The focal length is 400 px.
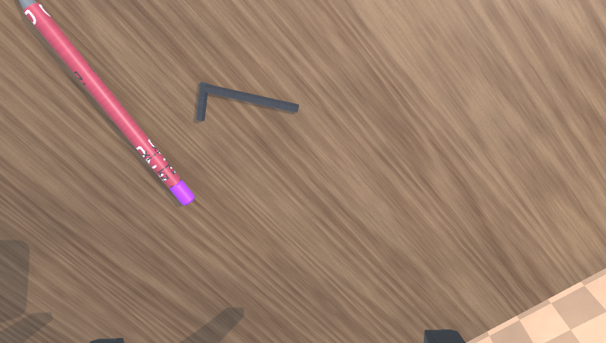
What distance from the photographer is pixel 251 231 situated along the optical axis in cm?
22.4

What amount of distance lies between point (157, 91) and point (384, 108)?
0.359ft

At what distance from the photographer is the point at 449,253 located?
0.223m

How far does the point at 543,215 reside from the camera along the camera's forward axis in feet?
0.693

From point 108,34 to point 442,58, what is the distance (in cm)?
15.3

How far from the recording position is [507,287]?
23.1cm

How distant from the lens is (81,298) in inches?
9.81

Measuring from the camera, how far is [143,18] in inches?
7.11

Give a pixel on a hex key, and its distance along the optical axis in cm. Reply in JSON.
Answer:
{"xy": [239, 96], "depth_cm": 18.9}

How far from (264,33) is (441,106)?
90mm

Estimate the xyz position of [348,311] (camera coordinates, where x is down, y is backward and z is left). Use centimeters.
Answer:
(8.5, -24.4, -2.8)

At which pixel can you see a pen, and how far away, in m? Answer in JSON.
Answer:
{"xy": [106, 98], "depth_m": 0.189}

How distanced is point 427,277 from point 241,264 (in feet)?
0.353

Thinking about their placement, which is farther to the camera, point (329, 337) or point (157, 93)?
point (329, 337)

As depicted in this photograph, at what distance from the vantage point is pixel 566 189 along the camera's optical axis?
0.204 m

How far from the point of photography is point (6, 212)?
0.742ft

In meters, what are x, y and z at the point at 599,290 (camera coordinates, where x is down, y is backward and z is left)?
(0.104, -0.352, -0.260)

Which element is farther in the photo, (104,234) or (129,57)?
(104,234)

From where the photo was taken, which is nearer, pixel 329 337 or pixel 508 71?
pixel 508 71
